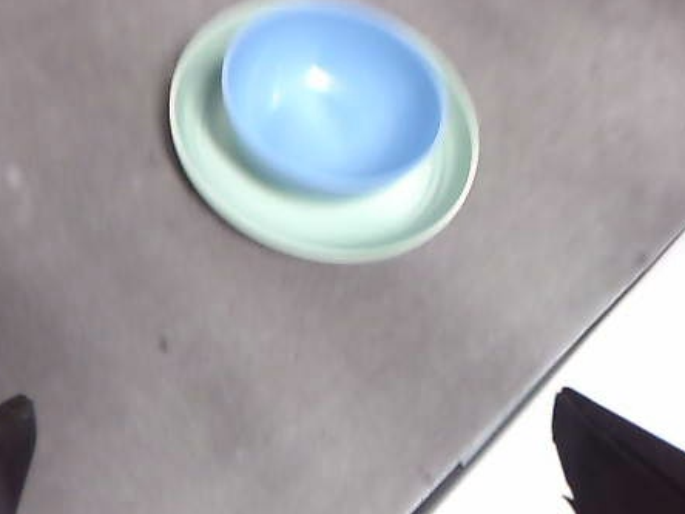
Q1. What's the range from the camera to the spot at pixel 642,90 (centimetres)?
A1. 56.1 cm from the camera.

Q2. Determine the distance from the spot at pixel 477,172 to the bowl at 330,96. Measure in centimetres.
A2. approx 11.4 cm

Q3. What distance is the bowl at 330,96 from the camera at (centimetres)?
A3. 47.2 cm.

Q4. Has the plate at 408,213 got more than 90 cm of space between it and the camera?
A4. no

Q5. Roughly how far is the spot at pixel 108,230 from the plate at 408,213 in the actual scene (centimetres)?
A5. About 18.5 cm.

